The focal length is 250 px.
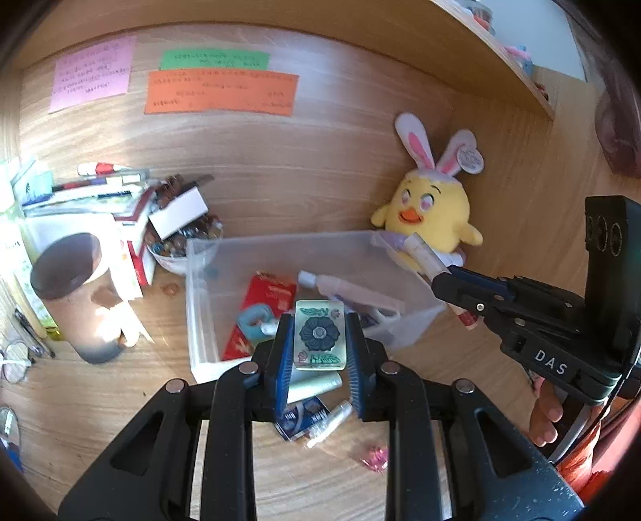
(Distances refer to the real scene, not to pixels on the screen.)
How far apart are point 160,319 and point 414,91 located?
519 millimetres

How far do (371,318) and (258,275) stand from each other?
0.145 m

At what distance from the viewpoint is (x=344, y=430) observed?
19.0cm

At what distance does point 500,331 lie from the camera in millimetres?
106

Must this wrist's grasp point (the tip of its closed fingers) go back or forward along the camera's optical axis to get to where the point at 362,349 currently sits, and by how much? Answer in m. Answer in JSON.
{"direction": "back", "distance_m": 0.041}

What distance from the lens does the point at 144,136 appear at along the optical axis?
23.6cm

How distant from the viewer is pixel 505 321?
0.104 m

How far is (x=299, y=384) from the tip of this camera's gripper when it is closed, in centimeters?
11.6

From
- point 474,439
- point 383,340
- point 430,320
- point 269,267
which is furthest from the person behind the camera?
point 269,267

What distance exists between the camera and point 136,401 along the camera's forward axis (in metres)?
0.156

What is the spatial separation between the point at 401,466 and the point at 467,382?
39mm

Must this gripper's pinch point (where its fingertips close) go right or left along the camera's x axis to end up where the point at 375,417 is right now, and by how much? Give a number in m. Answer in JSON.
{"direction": "right", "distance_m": 0.018}

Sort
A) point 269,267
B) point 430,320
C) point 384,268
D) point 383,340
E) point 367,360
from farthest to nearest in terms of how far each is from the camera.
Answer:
point 384,268 → point 269,267 → point 430,320 → point 383,340 → point 367,360

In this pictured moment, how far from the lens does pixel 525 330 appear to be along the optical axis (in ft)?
0.285

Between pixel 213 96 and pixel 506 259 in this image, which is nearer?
pixel 213 96

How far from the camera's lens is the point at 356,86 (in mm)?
307

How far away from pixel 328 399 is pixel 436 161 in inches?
16.34

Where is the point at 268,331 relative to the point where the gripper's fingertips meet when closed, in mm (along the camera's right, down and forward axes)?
(-48, 31, 88)

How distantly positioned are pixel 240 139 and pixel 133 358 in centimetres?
30.8

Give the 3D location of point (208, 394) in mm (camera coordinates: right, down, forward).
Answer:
(-39, 46, 69)

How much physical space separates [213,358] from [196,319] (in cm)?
5.9

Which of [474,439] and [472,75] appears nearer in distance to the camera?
[474,439]

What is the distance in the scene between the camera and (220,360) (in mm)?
221

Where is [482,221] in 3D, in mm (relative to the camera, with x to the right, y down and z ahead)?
(287, -71, 368)

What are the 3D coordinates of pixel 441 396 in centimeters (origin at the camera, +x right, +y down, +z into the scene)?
(4.0, 4.5, 6.5)

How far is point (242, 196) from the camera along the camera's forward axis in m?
0.353

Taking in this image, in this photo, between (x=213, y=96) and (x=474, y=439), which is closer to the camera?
(x=474, y=439)
